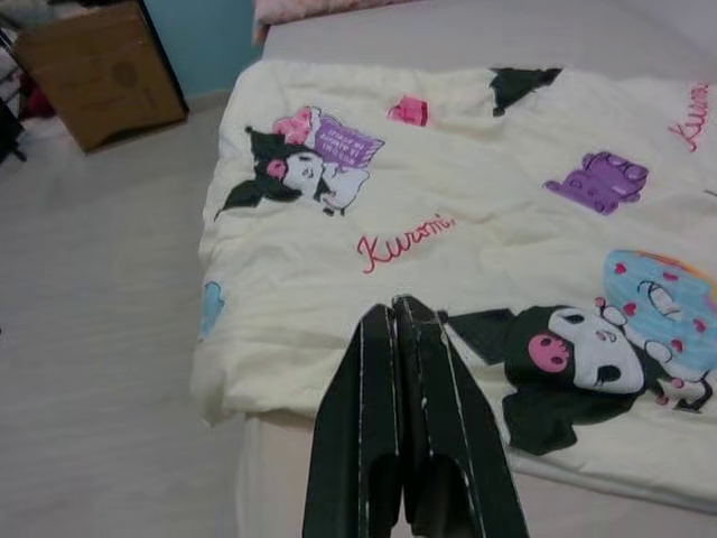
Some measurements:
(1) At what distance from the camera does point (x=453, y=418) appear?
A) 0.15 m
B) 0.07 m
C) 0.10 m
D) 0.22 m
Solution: B
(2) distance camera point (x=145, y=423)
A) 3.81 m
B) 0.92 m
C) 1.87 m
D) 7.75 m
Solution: B
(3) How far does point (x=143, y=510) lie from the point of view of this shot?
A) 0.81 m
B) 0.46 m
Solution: A
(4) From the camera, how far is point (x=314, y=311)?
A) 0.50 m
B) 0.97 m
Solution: A
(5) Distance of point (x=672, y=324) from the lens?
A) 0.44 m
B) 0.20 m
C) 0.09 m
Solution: A
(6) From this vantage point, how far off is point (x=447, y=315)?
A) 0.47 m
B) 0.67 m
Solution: A
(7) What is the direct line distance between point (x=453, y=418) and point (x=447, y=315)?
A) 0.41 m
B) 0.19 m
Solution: A
